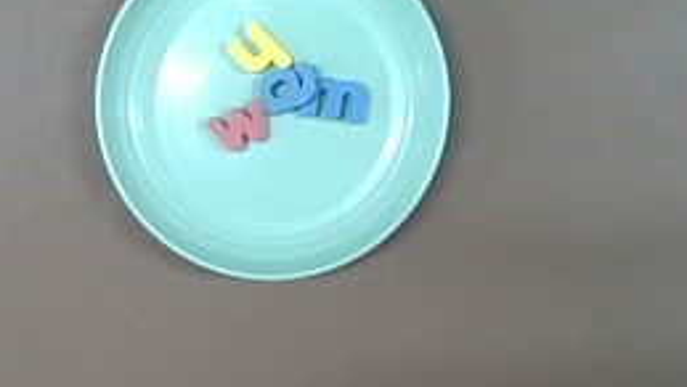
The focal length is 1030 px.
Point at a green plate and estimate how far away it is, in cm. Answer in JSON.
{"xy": [295, 205], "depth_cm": 60.6}
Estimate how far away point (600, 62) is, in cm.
59.5
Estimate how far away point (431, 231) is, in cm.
61.3
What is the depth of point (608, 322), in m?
0.62
